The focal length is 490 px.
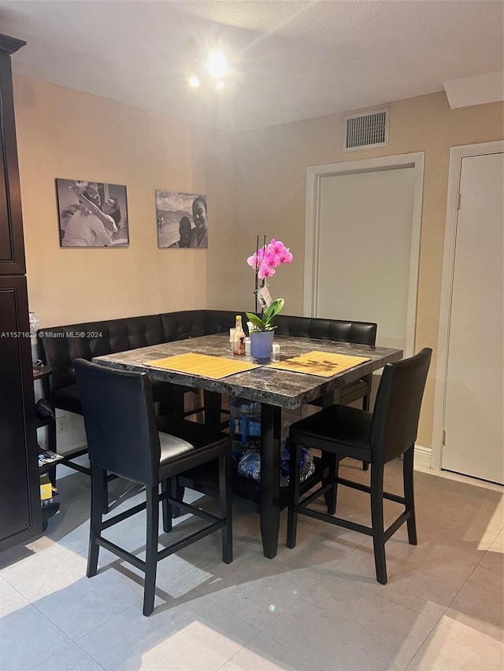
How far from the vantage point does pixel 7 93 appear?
2.10m

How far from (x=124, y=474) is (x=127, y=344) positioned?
162 centimetres

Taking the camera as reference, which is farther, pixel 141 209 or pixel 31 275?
pixel 141 209

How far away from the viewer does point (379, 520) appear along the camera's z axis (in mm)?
2107

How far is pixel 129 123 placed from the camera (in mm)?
3482

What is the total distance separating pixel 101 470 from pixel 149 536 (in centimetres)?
42

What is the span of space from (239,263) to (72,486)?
2304 millimetres

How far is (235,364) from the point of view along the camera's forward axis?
7.79ft

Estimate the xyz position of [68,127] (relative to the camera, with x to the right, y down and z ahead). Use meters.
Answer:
(-1.18, -1.33, 3.13)

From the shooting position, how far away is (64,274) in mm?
3223

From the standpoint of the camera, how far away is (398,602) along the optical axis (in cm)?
203

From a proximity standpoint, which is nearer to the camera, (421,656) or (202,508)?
(421,656)

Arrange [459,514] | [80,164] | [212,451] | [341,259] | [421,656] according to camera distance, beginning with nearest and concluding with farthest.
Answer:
[421,656], [212,451], [459,514], [80,164], [341,259]

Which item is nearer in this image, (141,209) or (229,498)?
(229,498)

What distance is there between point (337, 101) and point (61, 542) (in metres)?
3.18

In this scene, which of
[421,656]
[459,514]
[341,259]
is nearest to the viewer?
[421,656]

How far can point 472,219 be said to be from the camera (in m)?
3.04

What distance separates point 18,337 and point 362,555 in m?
1.92

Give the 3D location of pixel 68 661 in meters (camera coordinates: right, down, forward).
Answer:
(-0.65, 1.16, 1.74)

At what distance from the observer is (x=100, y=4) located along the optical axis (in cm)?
204

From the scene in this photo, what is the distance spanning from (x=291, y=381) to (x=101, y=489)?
98cm

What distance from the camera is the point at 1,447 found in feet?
7.32

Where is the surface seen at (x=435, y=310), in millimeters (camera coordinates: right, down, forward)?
(1223, -168, 3268)
